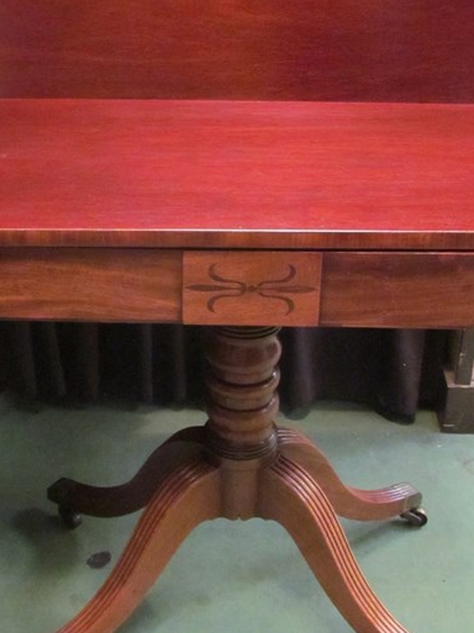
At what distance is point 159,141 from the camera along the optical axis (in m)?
0.89

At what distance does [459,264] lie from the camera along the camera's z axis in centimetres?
73

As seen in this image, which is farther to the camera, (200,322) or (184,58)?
(184,58)

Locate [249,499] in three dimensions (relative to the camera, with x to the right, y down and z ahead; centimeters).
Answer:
(2, 24, 115)

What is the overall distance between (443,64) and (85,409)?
3.27 ft

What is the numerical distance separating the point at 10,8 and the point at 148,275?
1.63ft

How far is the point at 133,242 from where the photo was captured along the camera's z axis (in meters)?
0.69

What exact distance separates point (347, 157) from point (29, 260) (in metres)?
0.33

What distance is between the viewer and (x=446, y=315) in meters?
0.76

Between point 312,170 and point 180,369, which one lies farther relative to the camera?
point 180,369

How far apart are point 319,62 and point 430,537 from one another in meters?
0.80

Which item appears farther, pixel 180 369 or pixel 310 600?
pixel 180 369

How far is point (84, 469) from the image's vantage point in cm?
156

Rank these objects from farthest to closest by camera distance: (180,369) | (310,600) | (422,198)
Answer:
(180,369), (310,600), (422,198)

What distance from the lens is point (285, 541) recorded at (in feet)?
4.62

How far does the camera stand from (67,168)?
32.0 inches

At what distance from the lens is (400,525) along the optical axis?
1444 millimetres

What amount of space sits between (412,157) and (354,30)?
0.92ft

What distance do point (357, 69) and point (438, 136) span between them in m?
0.20

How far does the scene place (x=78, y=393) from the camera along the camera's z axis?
1705 millimetres

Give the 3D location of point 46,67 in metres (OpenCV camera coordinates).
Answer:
(-0.24, -0.31, 1.06)

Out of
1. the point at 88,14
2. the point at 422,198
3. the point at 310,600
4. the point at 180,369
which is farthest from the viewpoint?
the point at 180,369

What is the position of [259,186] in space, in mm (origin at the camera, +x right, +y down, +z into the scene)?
(21, -118, 772)
